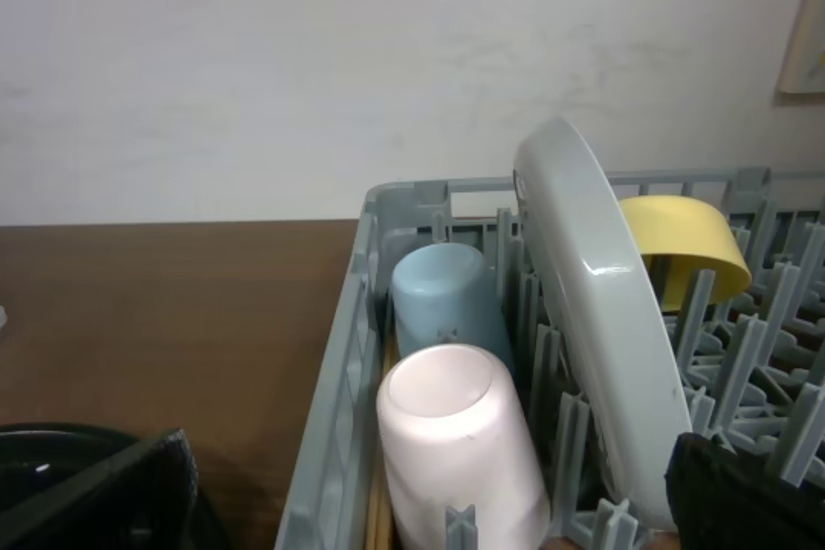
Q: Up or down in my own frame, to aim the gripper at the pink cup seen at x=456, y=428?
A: In the end effector's frame, pointing straight at the pink cup seen at x=456, y=428 requires the gripper to move down.
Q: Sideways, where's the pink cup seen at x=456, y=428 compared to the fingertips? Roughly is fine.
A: The lateral shift required before the jaws line up with the pink cup seen at x=456, y=428 is 1 cm right.
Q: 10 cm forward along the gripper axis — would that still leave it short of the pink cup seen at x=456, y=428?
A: No
